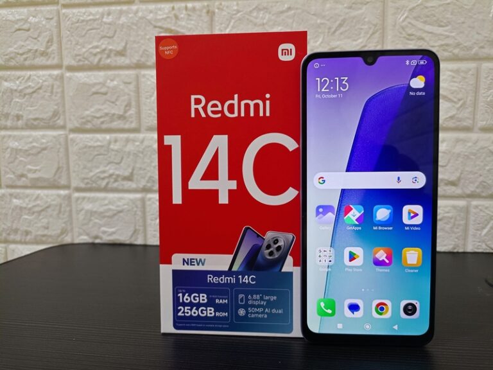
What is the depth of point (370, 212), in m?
0.202
